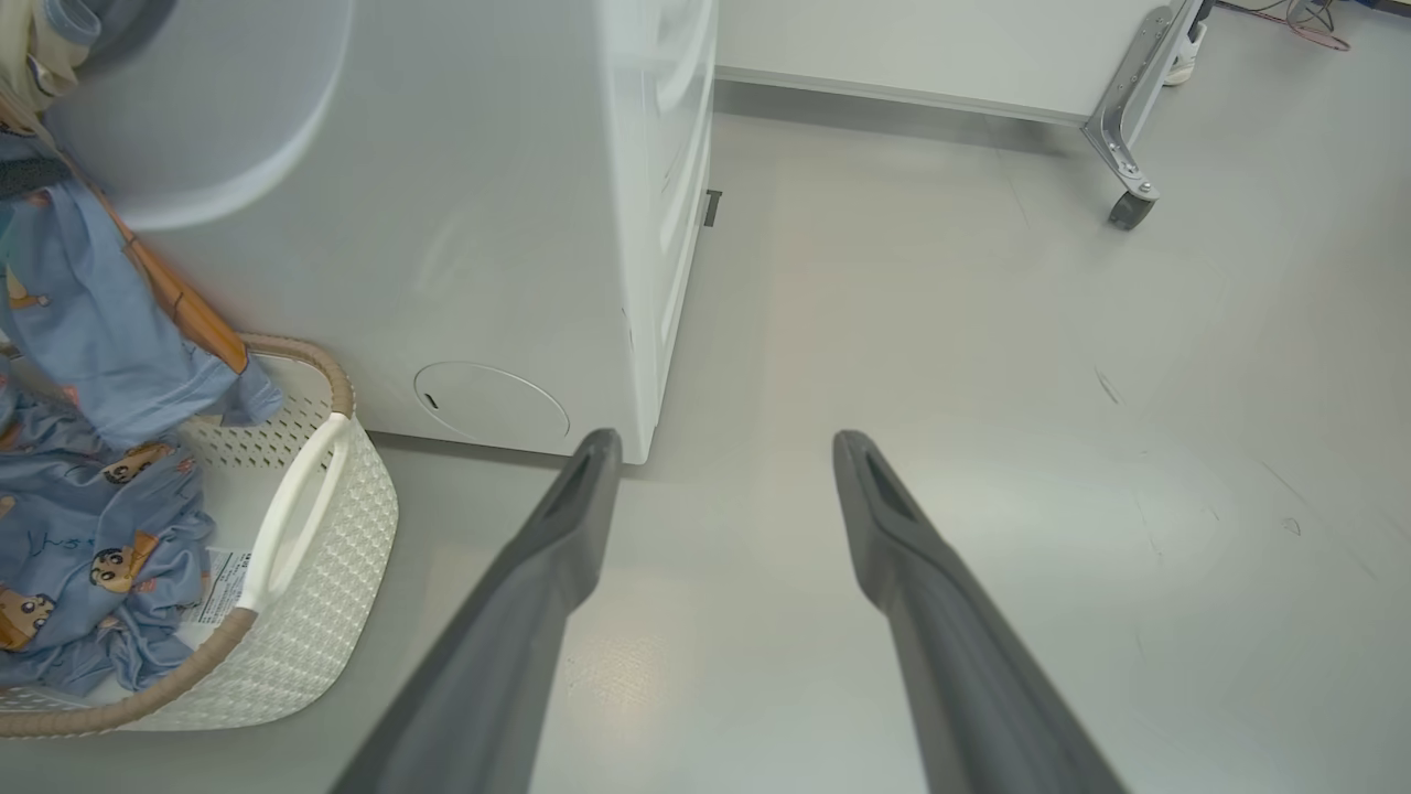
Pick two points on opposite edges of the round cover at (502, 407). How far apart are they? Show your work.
Physical size ≈ 10.6 cm
Endpoints: (415, 390), (568, 421)
Apparent size = √((568 - 415)² + (421 - 390)²) = 156 px
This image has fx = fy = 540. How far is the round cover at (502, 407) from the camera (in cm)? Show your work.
Depth = focal length · physical size / apparent size = 540 · 10.6 / 156 = 36.7 cm
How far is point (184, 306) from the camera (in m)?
0.30
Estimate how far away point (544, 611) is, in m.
0.07
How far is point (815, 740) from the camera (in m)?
0.34
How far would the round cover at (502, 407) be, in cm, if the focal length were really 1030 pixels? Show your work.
Depth = focal length · physical size / apparent size = 1030 · 10.6 / 156 = 70.0 cm
